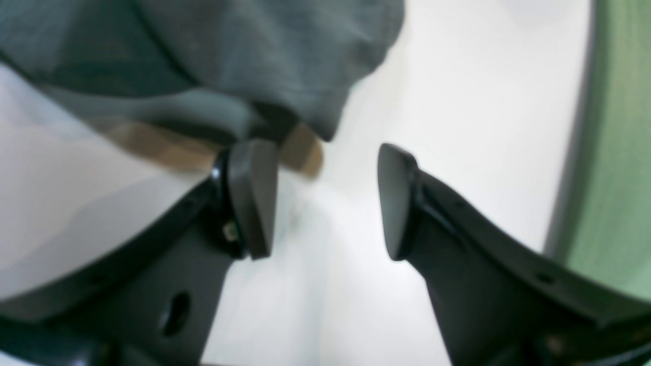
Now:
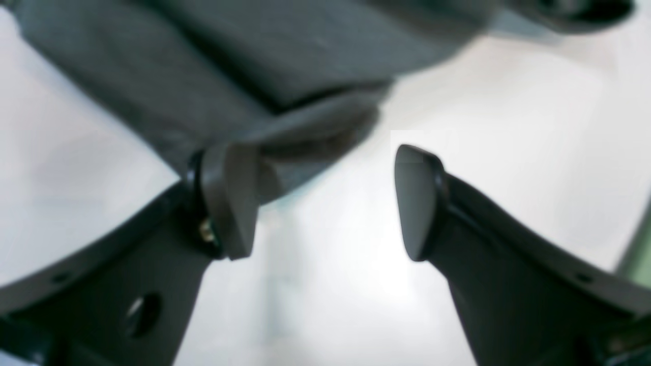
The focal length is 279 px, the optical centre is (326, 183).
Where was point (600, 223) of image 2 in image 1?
[565, 15]
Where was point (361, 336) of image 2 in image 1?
[334, 164]
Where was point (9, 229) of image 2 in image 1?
out of view
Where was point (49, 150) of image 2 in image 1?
out of view
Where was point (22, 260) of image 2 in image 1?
out of view
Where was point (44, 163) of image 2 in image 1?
out of view
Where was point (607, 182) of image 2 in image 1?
out of view
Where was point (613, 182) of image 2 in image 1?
out of view
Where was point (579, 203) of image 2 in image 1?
out of view
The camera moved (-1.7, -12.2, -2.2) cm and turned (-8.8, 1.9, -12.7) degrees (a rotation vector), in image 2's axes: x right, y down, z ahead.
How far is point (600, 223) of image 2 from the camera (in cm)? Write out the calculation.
Match in image 1: (565, 15)
Lens distortion: small
Corrected for the turn = (565, 15) rotated by (8.8, -1.9, 12.7) degrees = (608, 20)
Parallax in y = 20 - 223 = -203 px
Pixels from centre = 20 - 183 = -163 px
Depth = (focal length × move down - pixels from centre × move ahead) / parallax = (279 × (-12.2) - (-163) × (-2.2)) / (-203) = (-3403.8 - 358.6) / (-203) = -3762.4 / (-203) = 18.5 cm
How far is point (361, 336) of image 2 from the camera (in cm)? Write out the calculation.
Match in image 1: (334, 164)
Lens distortion: small
Corrected for the turn = (334, 164) rotated by (8.8, -1.9, 12.7) degrees = (334, 122)
Parallax in y = 122 - 336 = -214 px
Pixels from centre = 122 - 183 = -61 px
Depth = (focal length × move down - pixels from centre × move ahead) / parallax = (279 × (-12.2) - (-61) × (-2.2)) / (-214) = (-3403.8 - 134.2) / (-214) = -3538 / (-214) = 16.5 cm
